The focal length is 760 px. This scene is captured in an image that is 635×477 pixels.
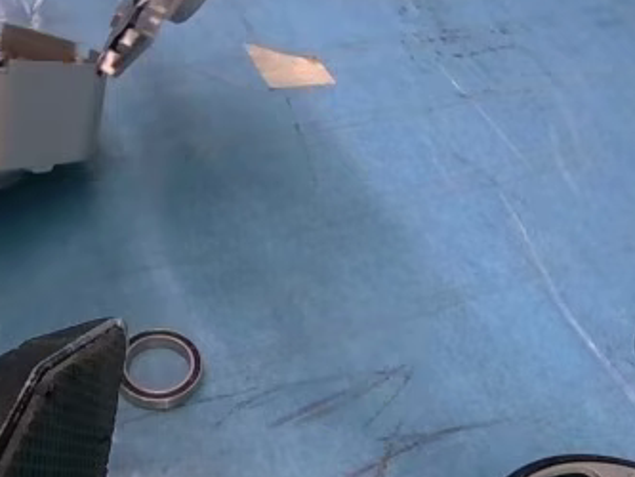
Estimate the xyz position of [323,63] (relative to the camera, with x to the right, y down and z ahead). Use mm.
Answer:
(2, -67, 293)

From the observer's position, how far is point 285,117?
26.4 cm

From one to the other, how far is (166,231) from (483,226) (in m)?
0.10

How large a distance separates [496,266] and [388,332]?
4.8 centimetres

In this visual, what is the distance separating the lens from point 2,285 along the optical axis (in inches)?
7.36

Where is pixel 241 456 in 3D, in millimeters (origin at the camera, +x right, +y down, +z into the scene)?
(-17, 49, 165)

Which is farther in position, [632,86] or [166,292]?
[632,86]

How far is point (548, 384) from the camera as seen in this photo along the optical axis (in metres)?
0.20

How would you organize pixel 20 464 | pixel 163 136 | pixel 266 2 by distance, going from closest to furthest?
pixel 20 464 < pixel 163 136 < pixel 266 2

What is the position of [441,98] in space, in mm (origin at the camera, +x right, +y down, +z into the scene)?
(47, -53, 290)

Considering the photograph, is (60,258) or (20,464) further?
(60,258)

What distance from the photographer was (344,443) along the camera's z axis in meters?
0.17

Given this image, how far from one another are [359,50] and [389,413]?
0.17 metres

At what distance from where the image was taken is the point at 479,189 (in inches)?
10.05

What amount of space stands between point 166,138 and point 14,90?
0.08 metres

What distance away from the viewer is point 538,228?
0.806ft

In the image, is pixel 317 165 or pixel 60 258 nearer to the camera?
pixel 60 258

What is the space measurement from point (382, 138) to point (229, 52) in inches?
2.73

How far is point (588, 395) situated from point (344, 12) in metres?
0.20

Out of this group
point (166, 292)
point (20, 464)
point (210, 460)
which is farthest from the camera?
point (166, 292)

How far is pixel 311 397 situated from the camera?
0.588ft

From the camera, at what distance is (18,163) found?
0.17 m

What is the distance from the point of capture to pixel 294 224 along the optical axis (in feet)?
0.73
